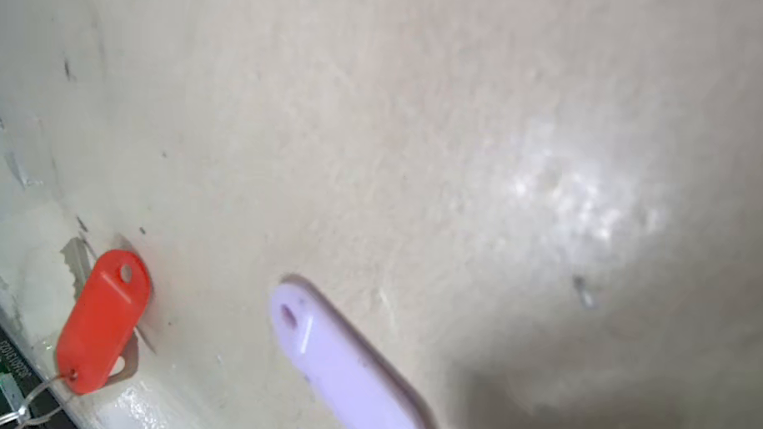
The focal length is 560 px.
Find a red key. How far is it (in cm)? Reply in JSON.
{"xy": [115, 295], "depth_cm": 18.2}
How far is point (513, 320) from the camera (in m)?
0.087
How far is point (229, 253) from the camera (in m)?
0.138
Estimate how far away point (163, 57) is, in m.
0.126
